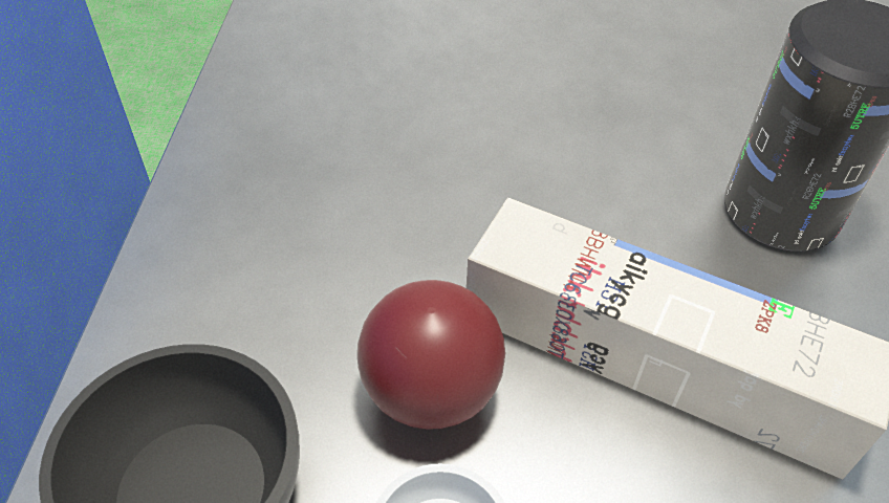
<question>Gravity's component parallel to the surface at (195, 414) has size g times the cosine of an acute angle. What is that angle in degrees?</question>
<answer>43 deg</answer>
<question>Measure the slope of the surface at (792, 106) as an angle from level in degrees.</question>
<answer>90 deg</answer>
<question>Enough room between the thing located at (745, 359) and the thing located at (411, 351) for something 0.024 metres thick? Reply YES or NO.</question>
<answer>NO</answer>
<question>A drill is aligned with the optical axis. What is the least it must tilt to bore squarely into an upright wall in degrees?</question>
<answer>50 deg</answer>
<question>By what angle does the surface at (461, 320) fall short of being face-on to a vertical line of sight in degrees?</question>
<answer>23 deg</answer>
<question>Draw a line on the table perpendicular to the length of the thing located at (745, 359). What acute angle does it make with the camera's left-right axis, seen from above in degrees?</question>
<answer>64 deg</answer>
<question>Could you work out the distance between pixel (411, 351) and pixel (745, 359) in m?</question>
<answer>0.144 metres</answer>
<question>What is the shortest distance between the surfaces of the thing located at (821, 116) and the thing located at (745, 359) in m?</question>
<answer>0.074 metres</answer>
